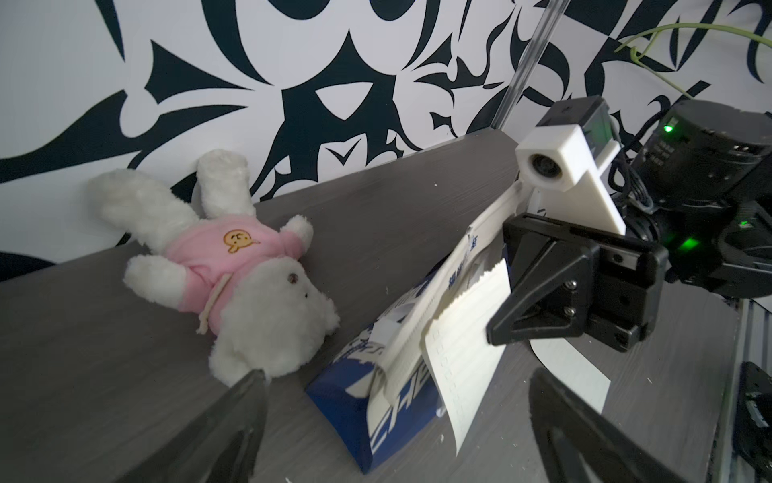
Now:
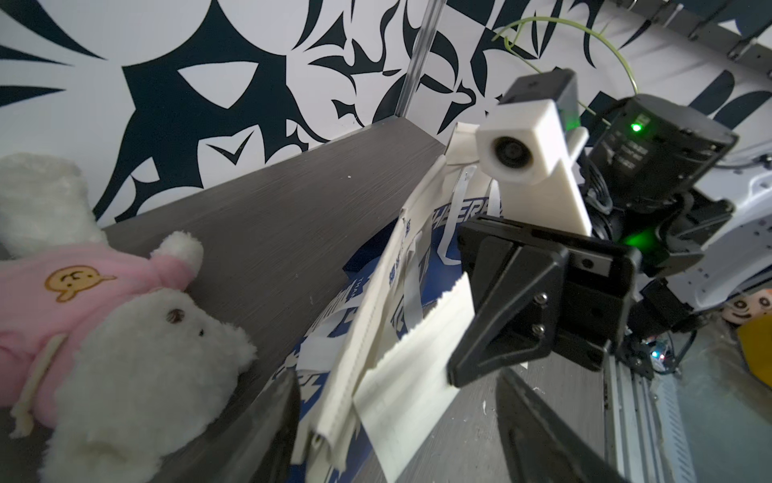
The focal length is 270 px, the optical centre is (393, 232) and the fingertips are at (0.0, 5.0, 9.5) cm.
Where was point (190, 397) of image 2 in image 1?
[294, 340]
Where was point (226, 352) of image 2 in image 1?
[320, 315]
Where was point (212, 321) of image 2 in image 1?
[313, 288]
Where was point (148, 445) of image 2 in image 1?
[265, 365]
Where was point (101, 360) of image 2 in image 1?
[248, 297]
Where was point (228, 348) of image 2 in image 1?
[321, 312]
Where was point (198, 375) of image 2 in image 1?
[301, 325]
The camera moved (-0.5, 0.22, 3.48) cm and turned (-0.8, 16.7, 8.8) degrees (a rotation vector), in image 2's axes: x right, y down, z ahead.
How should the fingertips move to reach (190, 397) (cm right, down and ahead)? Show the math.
In image 1: (294, 340)
Lens distortion: small
With the camera's turn undone = (294, 340) rotated by (0.8, -16.7, -8.8) degrees = (214, 375)
Shift in x = 214 − 190 = 24 px
Pixels from centre = 214 − 393 = -179 px
Depth = (focal length × move right − pixels from centre × move ahead) ÷ shift = (270 × (-0.5) − (-179) × 3.48) ÷ 24 = (-135 − (-622.92)) ÷ 24 = 487.92 ÷ 24 = 20.3 cm
Right of the camera ≈ -15.3 cm
Down from the camera ≈ 11.6 cm
Offset = (right, down, depth) − fingertips = (-15.3, 11.6, 20.3) − (0.0, 5.0, 9.5) = (-15.3, 6.6, 10.8) cm
Between the fingers? no
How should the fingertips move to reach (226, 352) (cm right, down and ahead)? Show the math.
In image 1: (320, 315)
Lens distortion: small
With the camera's turn undone = (320, 315) rotated by (0.8, -16.7, -8.8) degrees = (242, 339)
Shift in x = 242 − 226 = 16 px
Pixels from centre = 242 − 393 = -151 px
Depth = (focal length × move right − pixels from centre × move ahead) ÷ shift = (270 × (-0.5) − (-151) × 3.48) ÷ 16 = (-135 − (-525.48)) ÷ 16 = 390.48 ÷ 16 = 24.4 cm
Right of the camera ≈ -15.1 cm
Down from the camera ≈ 10.2 cm
Offset = (right, down, depth) − fingertips = (-15.1, 10.2, 24.4) − (0.0, 5.0, 9.5) = (-15.1, 5.2, 14.9) cm
Between the fingers? no
